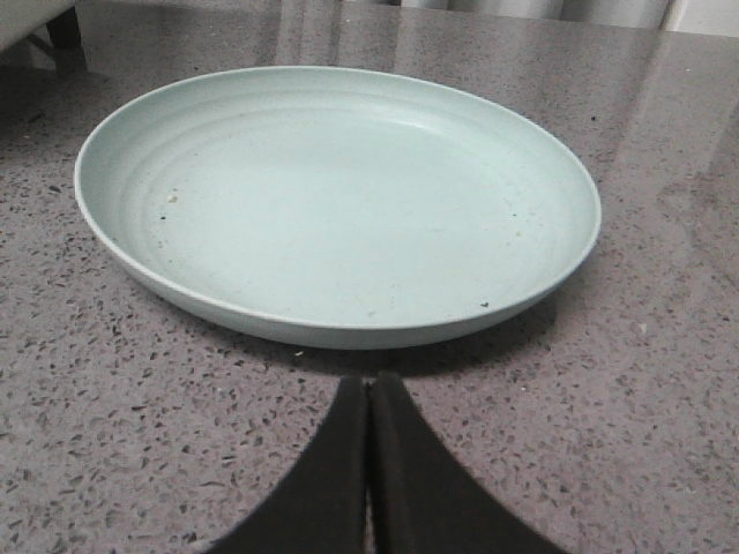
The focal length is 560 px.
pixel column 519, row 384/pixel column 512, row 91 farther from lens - pixel column 512, row 91
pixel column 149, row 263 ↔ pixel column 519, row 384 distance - 13.2 cm
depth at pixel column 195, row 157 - 26.1 cm
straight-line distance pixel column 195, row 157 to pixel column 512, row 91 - 23.2 cm
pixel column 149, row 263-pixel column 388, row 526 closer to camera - pixel column 388, row 526
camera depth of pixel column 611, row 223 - 26.5 cm
